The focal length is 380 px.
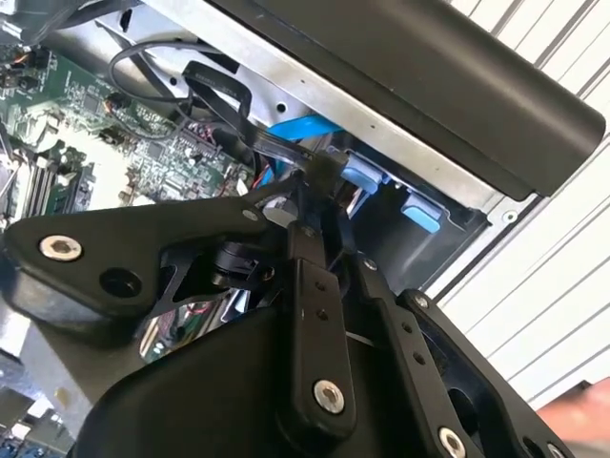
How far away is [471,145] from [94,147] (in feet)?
0.987

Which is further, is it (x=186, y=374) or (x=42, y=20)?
(x=42, y=20)

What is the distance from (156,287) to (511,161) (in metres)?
0.121

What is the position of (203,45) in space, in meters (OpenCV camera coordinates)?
(-0.051, -0.093, 0.191)

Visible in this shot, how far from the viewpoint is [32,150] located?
324 millimetres

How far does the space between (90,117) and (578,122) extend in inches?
12.81

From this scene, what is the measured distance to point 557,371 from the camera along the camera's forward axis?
37.8 centimetres

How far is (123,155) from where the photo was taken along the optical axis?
0.315 m

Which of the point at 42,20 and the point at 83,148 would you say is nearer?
the point at 42,20

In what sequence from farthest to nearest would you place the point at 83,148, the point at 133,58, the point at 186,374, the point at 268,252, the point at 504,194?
1. the point at 83,148
2. the point at 133,58
3. the point at 504,194
4. the point at 268,252
5. the point at 186,374

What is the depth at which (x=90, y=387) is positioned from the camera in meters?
0.061

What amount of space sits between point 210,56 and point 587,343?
0.409 metres

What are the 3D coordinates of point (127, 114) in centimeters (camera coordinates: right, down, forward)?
(-14.1, -8.9, 29.9)

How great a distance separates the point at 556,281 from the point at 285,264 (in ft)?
1.064

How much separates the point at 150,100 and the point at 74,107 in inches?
2.52

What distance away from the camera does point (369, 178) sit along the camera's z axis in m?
0.150

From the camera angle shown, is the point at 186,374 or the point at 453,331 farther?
the point at 453,331

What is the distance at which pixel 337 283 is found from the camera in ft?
0.320

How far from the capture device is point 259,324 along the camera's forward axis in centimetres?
8.4

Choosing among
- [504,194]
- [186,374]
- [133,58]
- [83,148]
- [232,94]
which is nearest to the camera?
[186,374]

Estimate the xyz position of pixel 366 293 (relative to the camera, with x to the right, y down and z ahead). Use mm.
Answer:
(18, 19, 110)

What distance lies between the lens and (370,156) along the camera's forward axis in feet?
0.497

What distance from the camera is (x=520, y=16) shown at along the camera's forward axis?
0.246 meters
